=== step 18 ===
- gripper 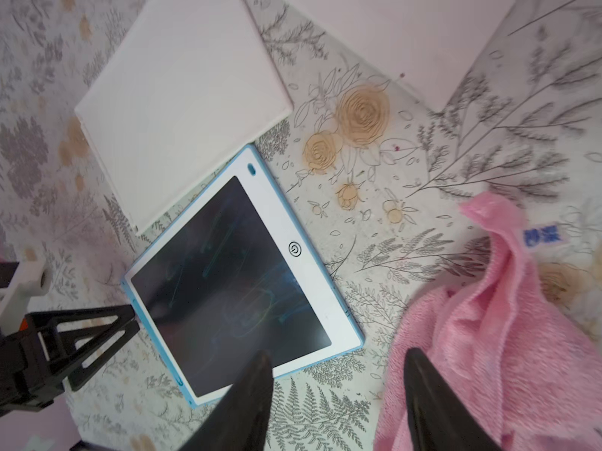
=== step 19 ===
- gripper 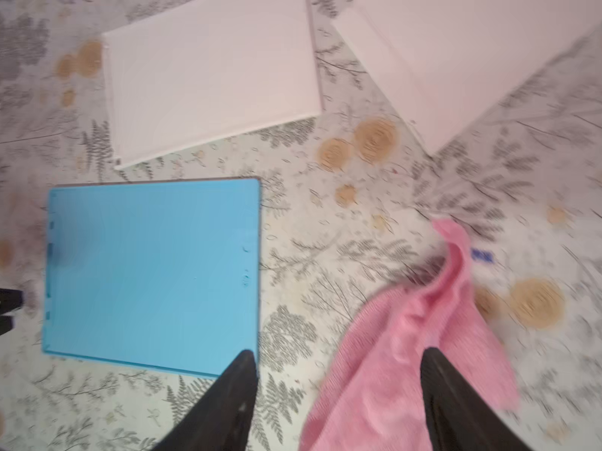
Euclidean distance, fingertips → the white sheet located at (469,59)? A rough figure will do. 24cm
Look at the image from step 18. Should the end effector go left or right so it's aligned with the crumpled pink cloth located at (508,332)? Right
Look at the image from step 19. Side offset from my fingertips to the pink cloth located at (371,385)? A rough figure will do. 3cm right
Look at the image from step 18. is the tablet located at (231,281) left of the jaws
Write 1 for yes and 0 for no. 1
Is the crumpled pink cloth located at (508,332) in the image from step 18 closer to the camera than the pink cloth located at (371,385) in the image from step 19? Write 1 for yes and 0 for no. 1
